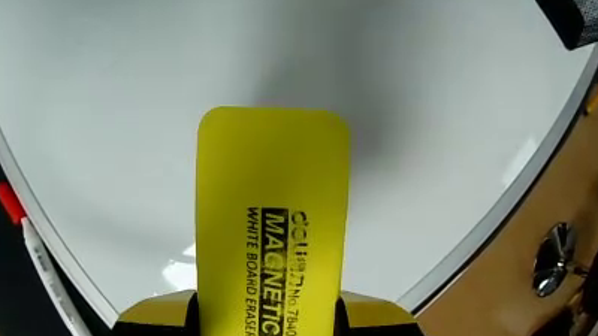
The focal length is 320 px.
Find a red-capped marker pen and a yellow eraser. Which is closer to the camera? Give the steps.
Red-capped marker pen: at (57, 293), depth: about 19.3 cm
Yellow eraser: at (269, 163), depth: about 9.2 cm
Comparison: 9.2 < 19.3
Answer: yellow eraser
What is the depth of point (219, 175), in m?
0.09
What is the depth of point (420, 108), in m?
0.20
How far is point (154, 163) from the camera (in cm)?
19.7
